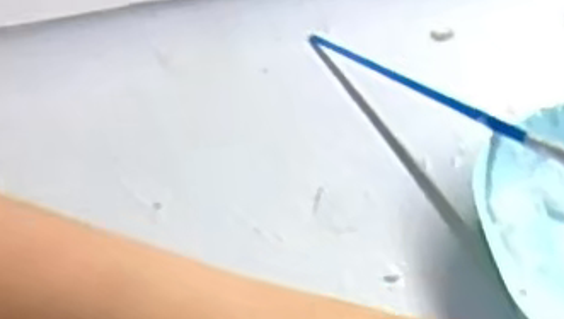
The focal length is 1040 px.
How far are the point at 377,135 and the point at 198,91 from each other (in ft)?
0.261

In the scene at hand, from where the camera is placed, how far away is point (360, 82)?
1.462ft

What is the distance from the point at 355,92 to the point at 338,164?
4.2cm

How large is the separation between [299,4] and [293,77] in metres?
0.049

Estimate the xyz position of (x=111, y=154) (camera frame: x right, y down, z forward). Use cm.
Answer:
(-6.7, -0.2, 42.4)

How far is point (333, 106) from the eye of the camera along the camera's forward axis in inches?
17.30

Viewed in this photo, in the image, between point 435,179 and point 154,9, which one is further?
point 154,9

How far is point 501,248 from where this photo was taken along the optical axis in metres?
0.375

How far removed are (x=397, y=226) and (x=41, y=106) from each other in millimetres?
158

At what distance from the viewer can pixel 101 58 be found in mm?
459

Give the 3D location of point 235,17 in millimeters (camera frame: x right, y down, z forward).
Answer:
(-20, -63, 480)

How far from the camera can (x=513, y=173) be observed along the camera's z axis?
40.3 cm

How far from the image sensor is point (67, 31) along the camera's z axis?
46.6cm

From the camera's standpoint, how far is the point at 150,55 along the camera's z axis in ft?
1.518

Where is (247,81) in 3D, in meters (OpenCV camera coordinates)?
(-0.014, -0.033, 0.451)

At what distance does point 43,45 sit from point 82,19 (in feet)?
0.070

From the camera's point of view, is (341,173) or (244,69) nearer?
(341,173)

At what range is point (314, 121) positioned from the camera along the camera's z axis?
0.433 meters

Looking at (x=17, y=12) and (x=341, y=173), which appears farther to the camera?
(x=17, y=12)

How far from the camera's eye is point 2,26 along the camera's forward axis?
0.459 m

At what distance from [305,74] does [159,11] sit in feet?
0.249
